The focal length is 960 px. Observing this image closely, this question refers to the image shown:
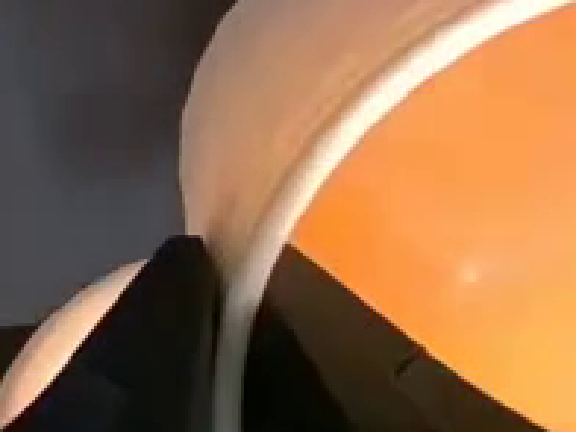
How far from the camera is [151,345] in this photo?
7.7cm

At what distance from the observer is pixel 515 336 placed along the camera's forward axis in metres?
0.16

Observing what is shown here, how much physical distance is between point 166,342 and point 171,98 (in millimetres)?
126

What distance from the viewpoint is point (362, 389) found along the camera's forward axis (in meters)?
0.07

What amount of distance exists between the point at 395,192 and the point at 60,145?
7.7 centimetres

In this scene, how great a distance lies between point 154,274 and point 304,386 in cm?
2.3

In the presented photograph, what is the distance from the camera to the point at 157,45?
0.19 meters

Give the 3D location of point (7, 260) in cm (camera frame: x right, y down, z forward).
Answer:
(-6.2, 1.0, 20.6)

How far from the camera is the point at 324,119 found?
0.278ft

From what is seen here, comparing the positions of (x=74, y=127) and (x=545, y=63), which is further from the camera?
(x=74, y=127)

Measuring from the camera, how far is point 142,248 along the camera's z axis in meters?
0.21

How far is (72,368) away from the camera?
72mm

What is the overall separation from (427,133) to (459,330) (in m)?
0.03

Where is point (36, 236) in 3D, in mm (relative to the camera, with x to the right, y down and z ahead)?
(-55, 5, 205)

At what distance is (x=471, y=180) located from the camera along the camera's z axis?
0.519 feet

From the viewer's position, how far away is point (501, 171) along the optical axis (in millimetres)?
158

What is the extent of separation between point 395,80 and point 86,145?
0.13m

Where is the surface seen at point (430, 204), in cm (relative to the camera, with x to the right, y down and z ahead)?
(2.2, -0.2, 15.8)
